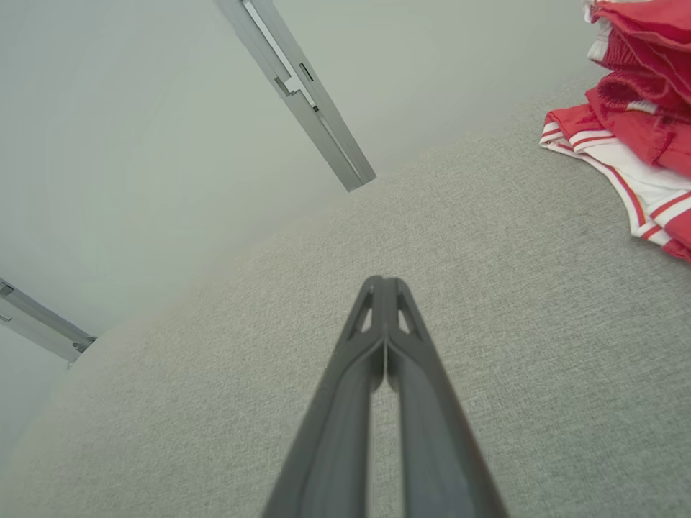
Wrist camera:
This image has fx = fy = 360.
Question: what is distance of the point at (129, 408) to the camera
Answer: About 15.0 in.

Question: is the point at (348, 139) more distant from the lens than the point at (635, 396)
(Y/N)
Answer: Y.

Question: Find the depth of the point at (116, 69).
Answer: About 26.5 in.

Question: The point at (677, 242) and the point at (655, 409): which of them is farther from the lens?
Answer: The point at (677, 242).

Question: Depth reading at the point at (527, 134)?
Answer: About 13.0 in.

